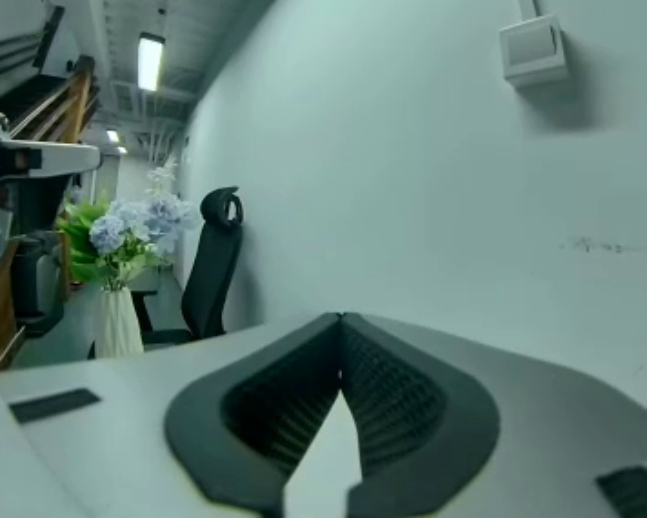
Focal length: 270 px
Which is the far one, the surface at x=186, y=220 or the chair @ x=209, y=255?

the chair @ x=209, y=255

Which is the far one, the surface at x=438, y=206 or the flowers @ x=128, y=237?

the surface at x=438, y=206

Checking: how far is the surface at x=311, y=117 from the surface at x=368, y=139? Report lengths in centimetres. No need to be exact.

around 28 centimetres

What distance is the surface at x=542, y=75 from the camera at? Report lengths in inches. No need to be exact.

around 9 inches

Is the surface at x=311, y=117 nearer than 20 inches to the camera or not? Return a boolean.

false

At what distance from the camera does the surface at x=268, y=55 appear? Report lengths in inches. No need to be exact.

around 41 inches

